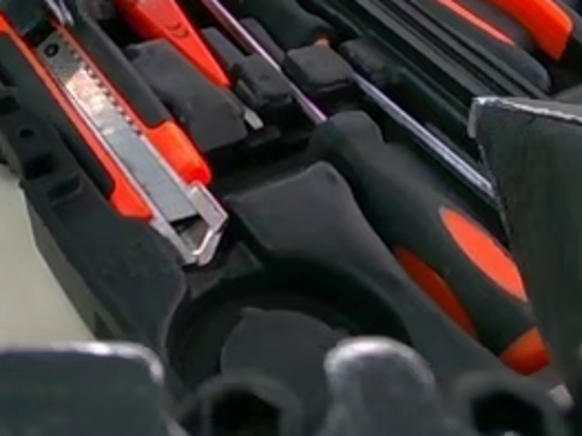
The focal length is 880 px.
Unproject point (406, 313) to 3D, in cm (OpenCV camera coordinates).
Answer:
(2.7, 2.2, 22.4)

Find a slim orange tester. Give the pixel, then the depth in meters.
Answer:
(127, 1), 0.292 meters

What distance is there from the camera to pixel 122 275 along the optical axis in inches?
8.58

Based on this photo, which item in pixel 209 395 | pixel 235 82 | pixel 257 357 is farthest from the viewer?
pixel 235 82

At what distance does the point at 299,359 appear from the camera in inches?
8.62

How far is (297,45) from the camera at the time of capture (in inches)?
11.75

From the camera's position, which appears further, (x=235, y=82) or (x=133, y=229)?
(x=235, y=82)

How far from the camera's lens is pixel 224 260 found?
0.764ft

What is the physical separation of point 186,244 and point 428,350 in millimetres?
64

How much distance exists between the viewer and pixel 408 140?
27.6cm

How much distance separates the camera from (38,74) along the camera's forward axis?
25.6 cm

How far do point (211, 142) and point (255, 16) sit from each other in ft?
0.224

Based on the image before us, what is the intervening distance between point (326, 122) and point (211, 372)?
3.62 inches

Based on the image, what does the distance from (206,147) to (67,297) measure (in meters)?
0.064

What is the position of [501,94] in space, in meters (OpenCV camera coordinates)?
(0.065, -0.040, 0.286)

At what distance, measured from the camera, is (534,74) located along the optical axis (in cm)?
29.4

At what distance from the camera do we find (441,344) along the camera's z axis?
0.721 ft

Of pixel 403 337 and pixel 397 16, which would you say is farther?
pixel 397 16
